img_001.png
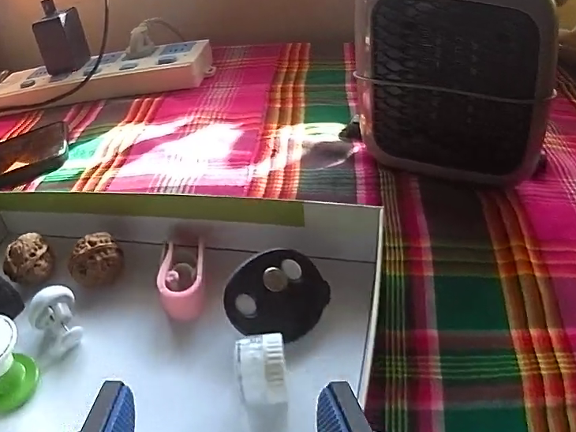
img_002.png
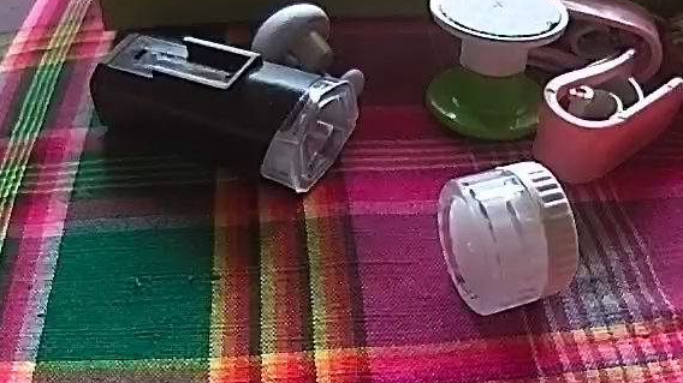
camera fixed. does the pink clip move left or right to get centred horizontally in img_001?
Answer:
right
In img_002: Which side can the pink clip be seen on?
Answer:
right
